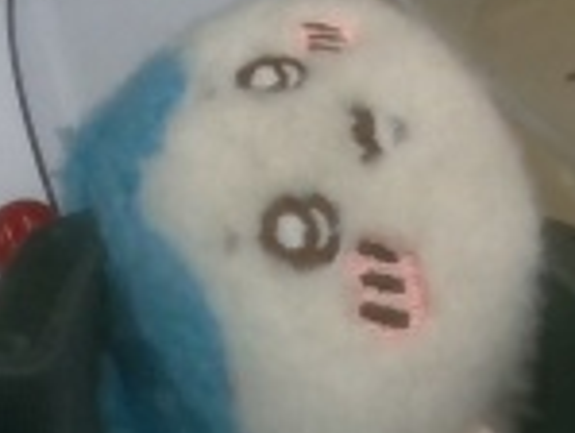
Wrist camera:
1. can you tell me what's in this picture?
it's a close-up of a fuzzy white and blue plush with a cute face lying tilted on its side, with dark shapes at the edges and a bit of something shiny and red on the left.
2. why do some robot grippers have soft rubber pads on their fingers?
the rubber adds grip and helps keep delicate things from getting damaged.
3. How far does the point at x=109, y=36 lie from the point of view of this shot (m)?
about 0.286 m
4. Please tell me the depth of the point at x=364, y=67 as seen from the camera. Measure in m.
about 0.083 m
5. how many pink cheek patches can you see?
two of them
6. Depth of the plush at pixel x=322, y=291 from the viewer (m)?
about 0.072 m
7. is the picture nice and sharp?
no, it's pretty soft and blurry, with fuzzy edges all over.
